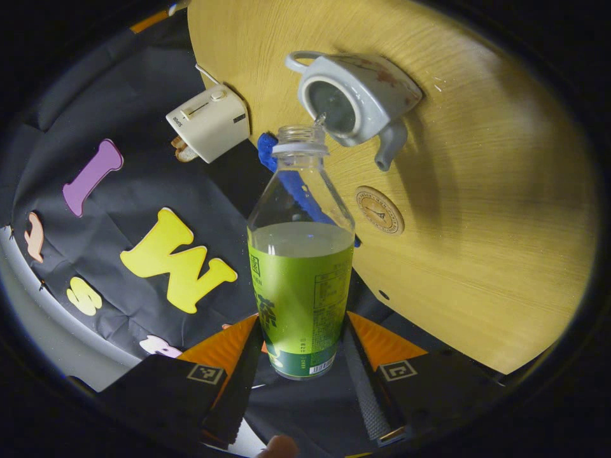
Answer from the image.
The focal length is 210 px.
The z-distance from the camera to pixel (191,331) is 0.628 m.
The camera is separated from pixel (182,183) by 0.500 m.
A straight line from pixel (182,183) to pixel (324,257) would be 0.571 m long.
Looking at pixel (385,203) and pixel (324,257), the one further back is pixel (385,203).
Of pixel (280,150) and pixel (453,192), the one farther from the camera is pixel (453,192).
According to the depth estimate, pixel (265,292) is 0.099 m from the camera.
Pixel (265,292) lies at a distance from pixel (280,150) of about 0.083 m.
